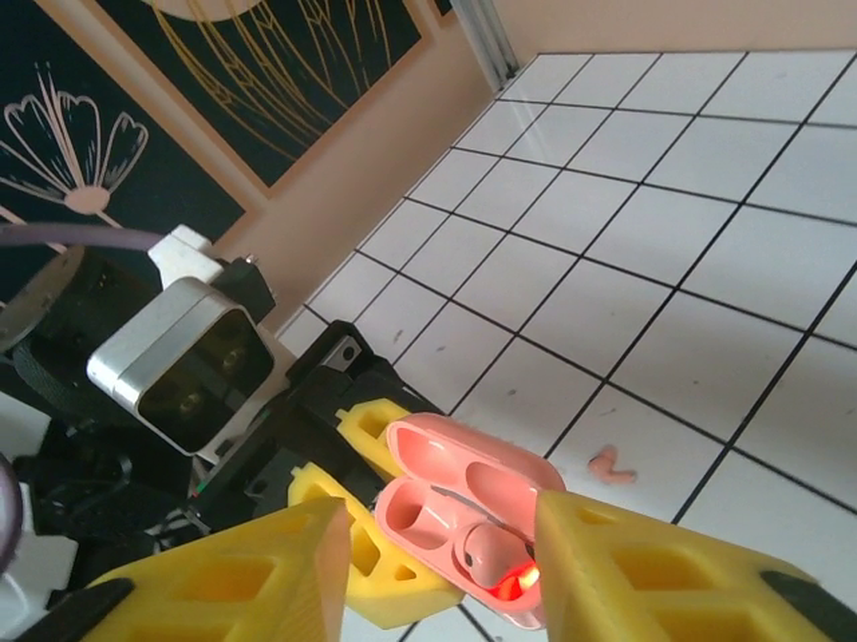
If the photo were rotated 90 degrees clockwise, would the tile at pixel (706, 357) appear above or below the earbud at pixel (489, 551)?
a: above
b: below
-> b
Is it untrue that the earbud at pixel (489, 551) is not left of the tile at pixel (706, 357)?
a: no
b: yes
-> b
